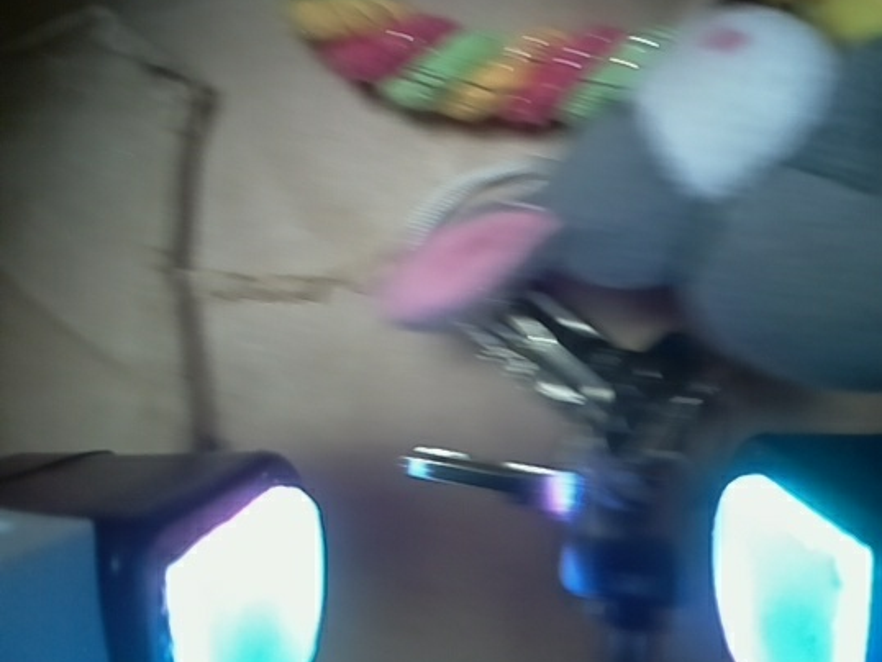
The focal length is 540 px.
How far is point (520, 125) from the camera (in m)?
0.11
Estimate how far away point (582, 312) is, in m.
0.11
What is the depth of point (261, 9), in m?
0.11
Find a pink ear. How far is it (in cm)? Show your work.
Location: (471, 258)
Edges: (387, 314), (541, 211)
Apparent span = √((541 − 387)² + (314 − 211)²) = 185 px
True span ≈ 2.5 cm
Distance = focal length × true span ÷ apparent span = 540 × 2.5 ÷ 185 = 7.3 cm
